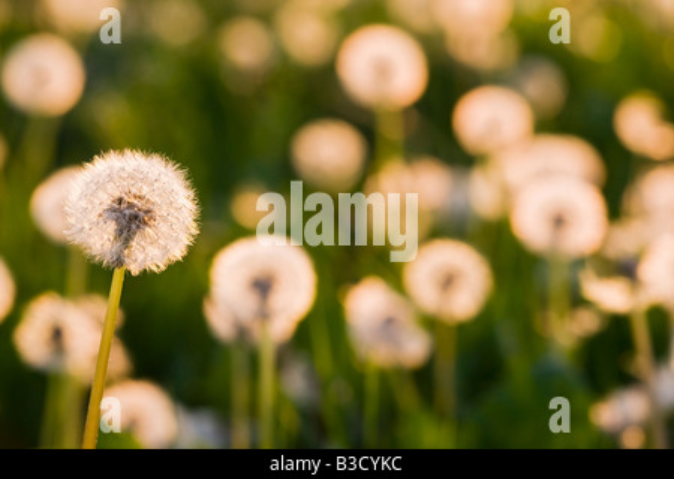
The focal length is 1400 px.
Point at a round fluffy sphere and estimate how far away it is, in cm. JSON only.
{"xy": [132, 211], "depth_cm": 46.8}
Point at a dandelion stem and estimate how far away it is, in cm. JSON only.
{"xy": [102, 361], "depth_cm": 45.2}
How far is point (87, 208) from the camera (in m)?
0.47
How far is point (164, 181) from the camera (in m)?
0.48
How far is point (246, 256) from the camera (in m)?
0.61
